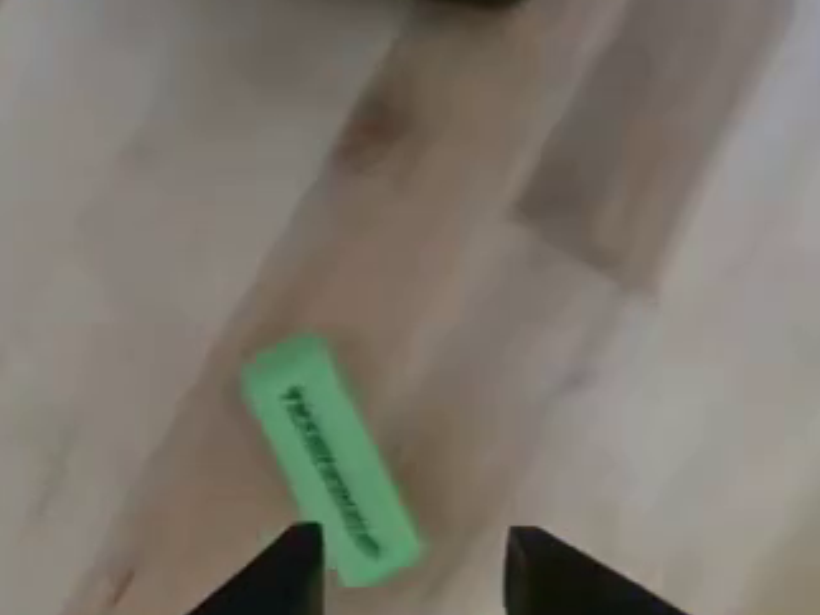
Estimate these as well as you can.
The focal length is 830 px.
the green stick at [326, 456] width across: 0.020 meters
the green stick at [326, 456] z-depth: 0.181 meters
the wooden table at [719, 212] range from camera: 0.192 meters
